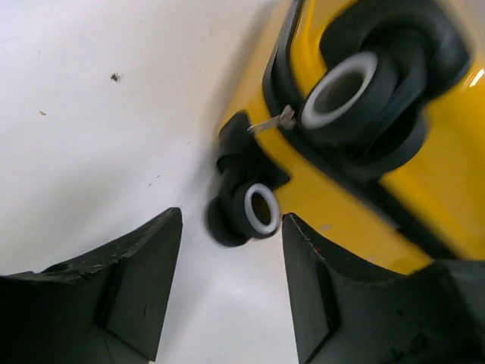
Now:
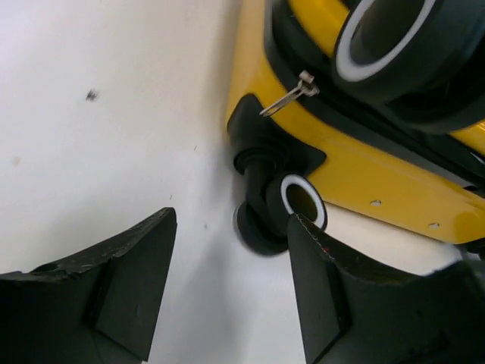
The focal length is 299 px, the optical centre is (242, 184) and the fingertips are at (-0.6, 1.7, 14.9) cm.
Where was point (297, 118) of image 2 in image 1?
[274, 141]
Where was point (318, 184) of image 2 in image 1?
[281, 199]
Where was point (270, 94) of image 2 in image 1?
[258, 115]
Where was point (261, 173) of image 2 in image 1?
[236, 176]
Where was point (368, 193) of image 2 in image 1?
[321, 217]
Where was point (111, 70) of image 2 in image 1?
[136, 61]
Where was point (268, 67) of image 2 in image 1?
[261, 94]
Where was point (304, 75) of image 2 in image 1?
[287, 108]
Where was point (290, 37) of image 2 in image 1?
[283, 77]
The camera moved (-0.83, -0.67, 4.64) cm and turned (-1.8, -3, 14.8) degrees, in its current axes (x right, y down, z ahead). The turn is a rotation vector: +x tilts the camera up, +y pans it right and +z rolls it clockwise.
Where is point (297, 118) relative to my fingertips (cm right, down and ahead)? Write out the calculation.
Match in image 1: (274, 141)
Lens distortion: small
Corrected for the turn = (274, 141) rotated by (1.8, 3, -14.8) degrees = (277, 122)
Parallax in x = 277 - 297 = -20 px
Pixels from centre = 277 - 242 = 35 px
Depth = (focal length * move right - pixels from centre * move ahead) / parallax = (299 * (-0.83) - 35 * 4.64) / (-20) = (-248.17 - 162.4) / (-20) = -410.57 / (-20) = 20.5 cm
Right of the camera = (x - centre x) * depth / focal length = (297 - 242) * 20.5 / 299 = 3.8 cm
Down from the camera = (y - centre y) * depth / focal length = (118 - 184) * 20.5 / 299 = -4.5 cm
Offset = (right, down, depth) - fingertips = (3.8, -4.5, 20.5) - (-0.6, 1.7, 14.9) = (4.4, -6.2, 5.6) cm
Between the fingers? no
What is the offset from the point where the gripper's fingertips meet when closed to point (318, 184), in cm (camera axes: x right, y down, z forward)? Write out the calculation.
Match in image 1: (281, 199)
Lens distortion: small
Corrected for the turn = (281, 199) rotated by (1.8, 3, -14.8) degrees = (298, 177)
Parallax in x = 298 - 318 = -20 px
Pixels from centre = 298 - 242 = 56 px
Depth = (focal length * move right - pixels from centre * move ahead) / parallax = (299 * (-0.83) - 56 * 4.64) / (-20) = (-248.17 - 259.84) / (-20) = -508.01 / (-20) = 25.4 cm
Right of the camera = (x - centre x) * depth / focal length = (318 - 242) * 25.4 / 299 = 6.5 cm
Down from the camera = (y - centre y) * depth / focal length = (184 - 184) * 25.4 / 299 = 0.0 cm
Offset = (right, down, depth) - fingertips = (6.5, 0.0, 25.4) - (-0.6, 1.7, 14.9) = (7.1, -1.7, 10.5) cm
Between the fingers? no
